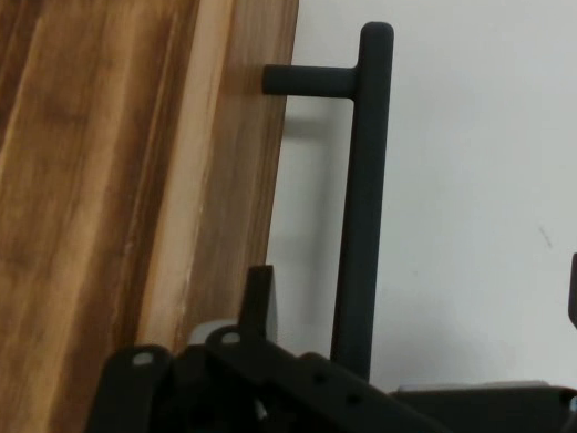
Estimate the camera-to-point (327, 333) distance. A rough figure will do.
11 in

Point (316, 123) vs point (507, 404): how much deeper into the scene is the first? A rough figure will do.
9 in

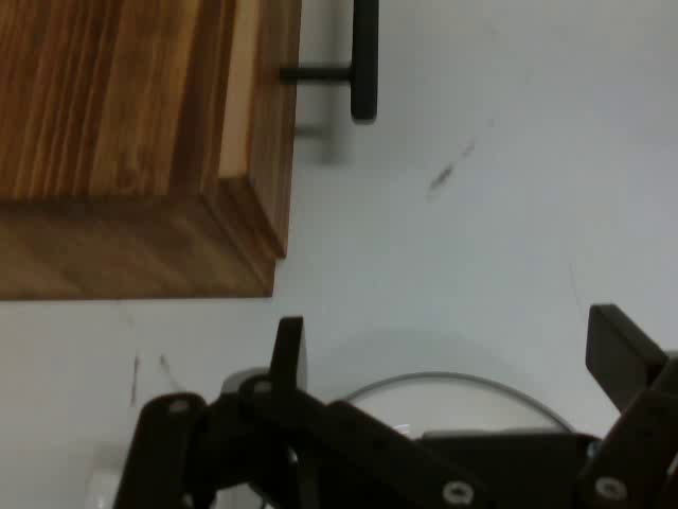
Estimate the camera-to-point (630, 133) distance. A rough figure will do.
15 in

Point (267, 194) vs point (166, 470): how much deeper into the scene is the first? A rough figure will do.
8 in

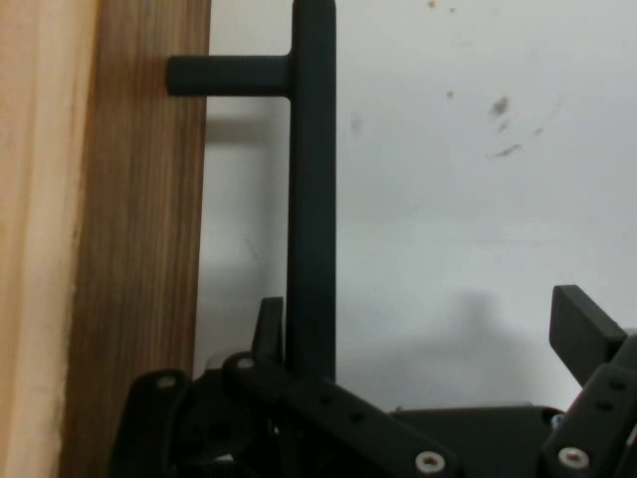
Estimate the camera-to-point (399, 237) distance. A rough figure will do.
9 in

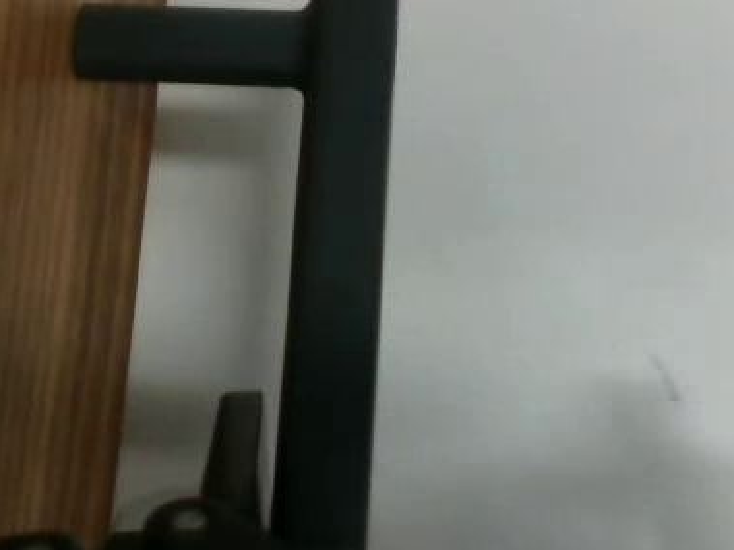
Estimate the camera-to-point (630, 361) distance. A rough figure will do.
9 in

